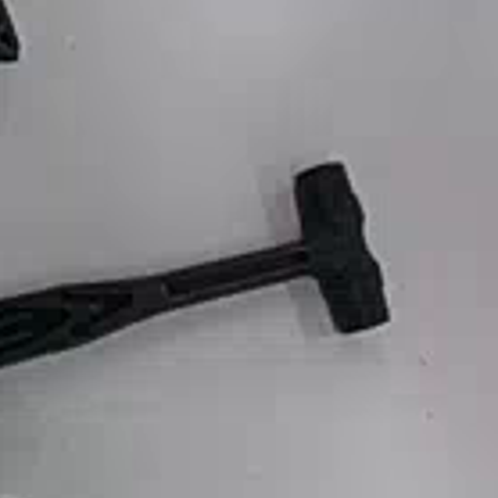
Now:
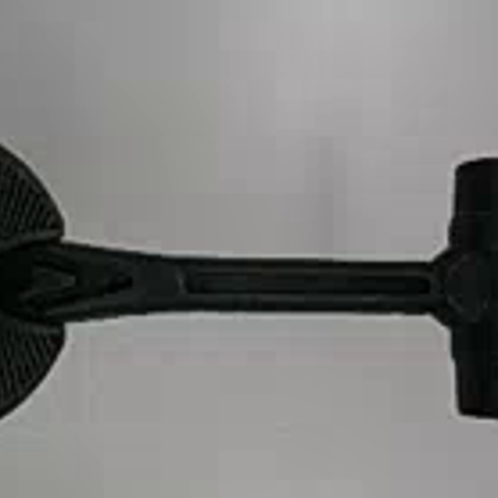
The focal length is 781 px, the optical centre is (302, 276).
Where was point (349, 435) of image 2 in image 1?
[439, 135]
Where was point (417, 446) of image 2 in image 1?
out of view
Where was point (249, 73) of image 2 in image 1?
out of view
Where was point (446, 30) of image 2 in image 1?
out of view
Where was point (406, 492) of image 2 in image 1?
out of view
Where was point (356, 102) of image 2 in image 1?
out of view
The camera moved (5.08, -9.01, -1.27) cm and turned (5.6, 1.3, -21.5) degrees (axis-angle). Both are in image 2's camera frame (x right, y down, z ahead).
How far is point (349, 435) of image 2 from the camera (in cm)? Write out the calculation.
In image 1: (439, 135)
Lens distortion: small
Without the rotation = (439, 135) rotated by (-5.6, -1.3, 21.5) degrees = (447, 267)
Parallax in y = 267 - 435 = -168 px
Pixels from centre = 267 - 276 = -9 px
Depth = (focal length × move down - pixels from centre × move ahead) / parallax = (781 × (-9.01) - (-9) × (-1.27)) / (-168) = (-7036.81 - 11.43) / (-168) = -7048.24 / (-168) = 42.0 cm
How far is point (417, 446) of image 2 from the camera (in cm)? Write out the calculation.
In image 1: out of view, so can't triangulate
Depth ≈ 45.2 cm
